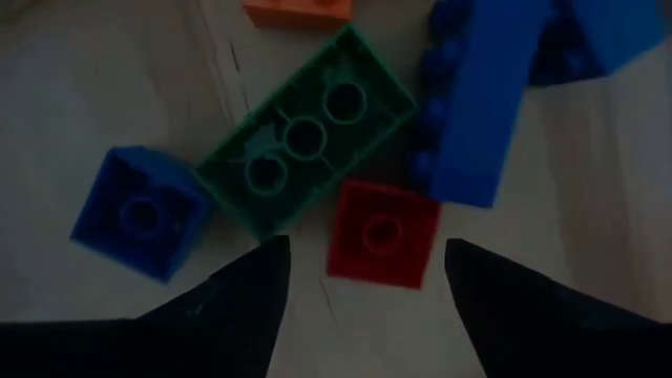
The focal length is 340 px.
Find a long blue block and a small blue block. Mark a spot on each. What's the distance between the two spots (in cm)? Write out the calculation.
Long blue block: pixel (478, 105), depth ≈ 9.2 cm
Small blue block: pixel (138, 214), depth ≈ 10.6 cm
Gap across the image ≈ 10.5 cm
Depth gap = 10.6 - 9.2 = 1.4 cm
Distance = √(gap across the image² + depth gap²) = √(10.5² + 1.4²) = 10.6 cm
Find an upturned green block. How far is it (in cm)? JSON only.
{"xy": [306, 138], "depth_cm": 10.5}
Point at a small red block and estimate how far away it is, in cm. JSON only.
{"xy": [383, 233], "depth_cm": 11.0}
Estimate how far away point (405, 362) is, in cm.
14.3
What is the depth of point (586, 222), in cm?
13.5
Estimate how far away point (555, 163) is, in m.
0.129
